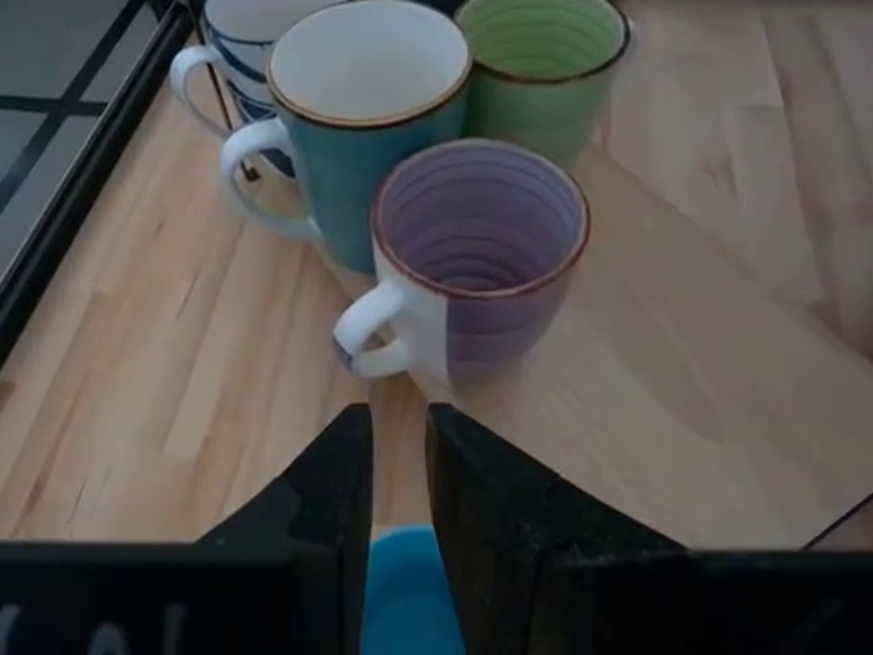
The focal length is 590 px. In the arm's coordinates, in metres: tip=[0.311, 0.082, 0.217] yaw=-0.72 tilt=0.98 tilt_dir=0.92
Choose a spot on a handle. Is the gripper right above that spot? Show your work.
Handle: at (259, 137)
Spot straight below the gripper: (423, 634)
Gap right in the image ~ -0.063 m
Gap up in the image ~ 0.190 m
Image right, in the arm's axes = (cos(yaw), sin(yaw)) = (cos(-0.72), sin(-0.72)) = (0.752, -0.659)
Image up, in the arm's axes = (-sin(yaw), cos(yaw)) = (0.659, 0.752)
Move = gap right * image right + gap up * image up = -0.063 * (0.752, -0.659) + 0.190 * (0.659, 0.752) = (0.078, 0.184) m
Target = tip + move = (0.311, 0.082) + (0.078, 0.184) = (0.389, 0.266) m
Length of the move = sqrt(0.078**2 + 0.184**2) = 0.200 m
Lined up (within 0.02 m)? 0.200 >= 0.02, so no
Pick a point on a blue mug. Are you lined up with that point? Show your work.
Blue mug: at (242, 53)
Spot straight below the gripper: (423, 634)
Gap right in the image ~ -0.075 m
Gap up in the image ~ 0.252 m
Image right, in the arm's axes = (cos(yaw), sin(yaw)) = (cos(-0.72), sin(-0.72)) = (0.752, -0.659)
Image up, in the arm's axes = (-sin(yaw), cos(yaw)) = (0.659, 0.752)
Move = gap right * image right + gap up * image up = -0.075 * (0.752, -0.659) + 0.252 * (0.659, 0.752) = (0.110, 0.239) m
Target = tip + move = (0.311, 0.082) + (0.110, 0.239) = (0.421, 0.321) m
Length of the move = sqrt(0.110**2 + 0.239**2) = 0.263 m
Lined up (within 0.02 m)? 0.263 >= 0.02, so no
